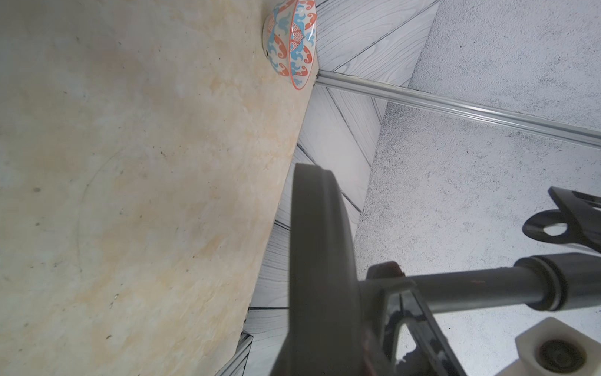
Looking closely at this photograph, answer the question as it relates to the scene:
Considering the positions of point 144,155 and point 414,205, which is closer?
point 144,155

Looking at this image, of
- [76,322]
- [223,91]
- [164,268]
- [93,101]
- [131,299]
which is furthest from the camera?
[223,91]

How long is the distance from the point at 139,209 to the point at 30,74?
0.385 feet

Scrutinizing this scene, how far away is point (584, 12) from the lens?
1.225 ft

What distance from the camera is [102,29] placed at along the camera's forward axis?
0.587ft

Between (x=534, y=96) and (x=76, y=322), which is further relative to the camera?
(x=534, y=96)

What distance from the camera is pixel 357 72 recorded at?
69.1cm

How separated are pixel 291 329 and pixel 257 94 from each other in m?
0.372

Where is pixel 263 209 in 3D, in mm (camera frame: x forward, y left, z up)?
(536, 74, -45)

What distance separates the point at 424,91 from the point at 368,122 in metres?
0.170

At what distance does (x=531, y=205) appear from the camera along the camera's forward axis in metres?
0.614

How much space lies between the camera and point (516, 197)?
0.623 meters

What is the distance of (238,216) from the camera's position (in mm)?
432

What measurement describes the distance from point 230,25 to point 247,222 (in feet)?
0.959

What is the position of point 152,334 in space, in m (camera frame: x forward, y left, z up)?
(0.299, 0.166, -0.156)

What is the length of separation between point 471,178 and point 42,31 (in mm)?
795

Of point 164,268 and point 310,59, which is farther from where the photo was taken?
point 310,59

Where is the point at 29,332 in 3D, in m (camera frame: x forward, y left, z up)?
(0.184, 0.179, -0.089)

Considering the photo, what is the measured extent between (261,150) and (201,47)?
0.682 feet

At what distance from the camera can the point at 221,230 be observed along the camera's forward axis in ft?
1.282

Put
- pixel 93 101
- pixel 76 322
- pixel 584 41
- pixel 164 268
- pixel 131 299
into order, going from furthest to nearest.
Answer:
pixel 584 41 → pixel 164 268 → pixel 131 299 → pixel 76 322 → pixel 93 101

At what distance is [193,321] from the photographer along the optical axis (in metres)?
0.375

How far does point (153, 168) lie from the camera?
24.5 centimetres
